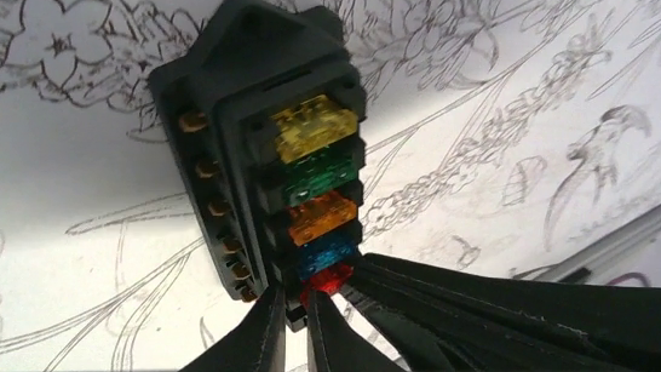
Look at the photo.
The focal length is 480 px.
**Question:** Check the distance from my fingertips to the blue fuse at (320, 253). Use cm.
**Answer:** 2.3

